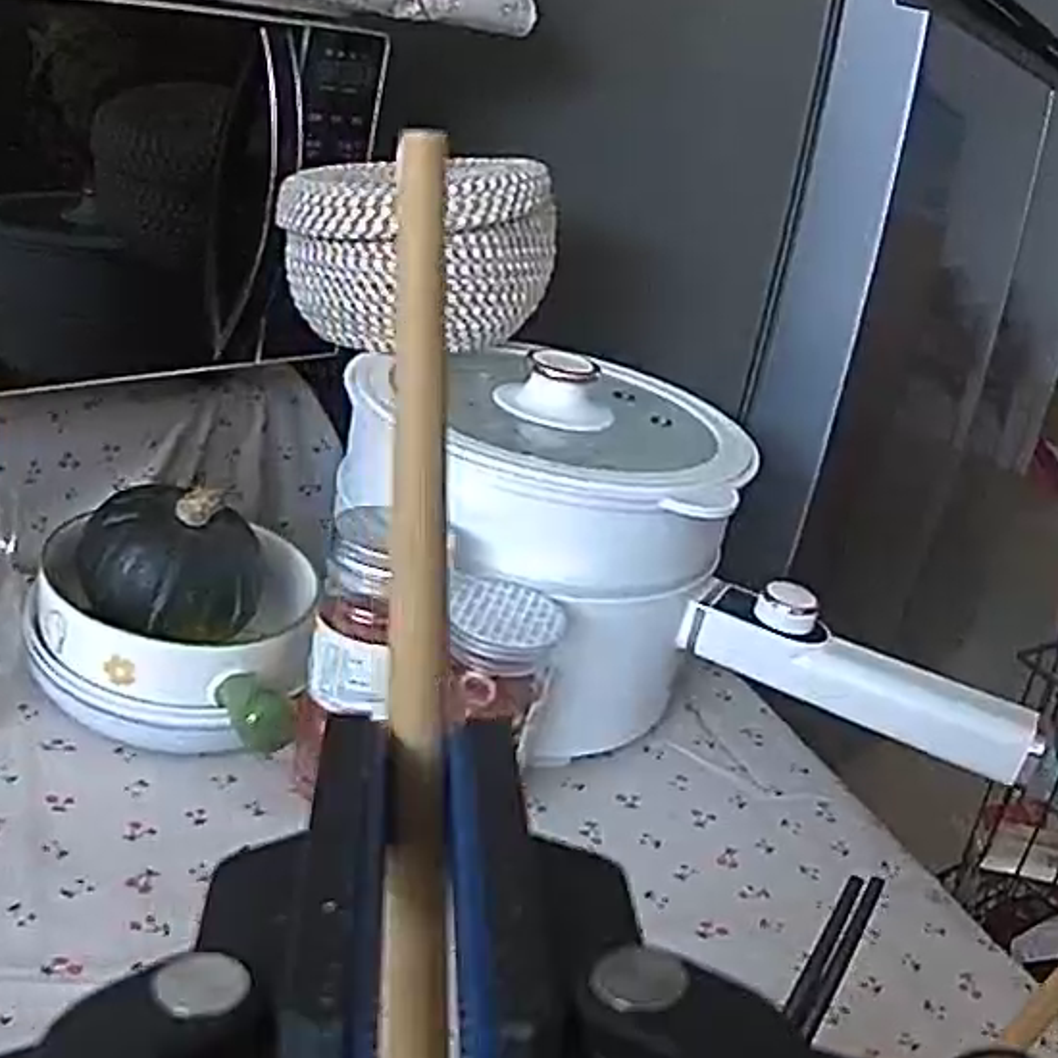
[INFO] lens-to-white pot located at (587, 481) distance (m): 0.560
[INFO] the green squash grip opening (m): 0.102
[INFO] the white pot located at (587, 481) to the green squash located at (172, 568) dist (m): 0.210
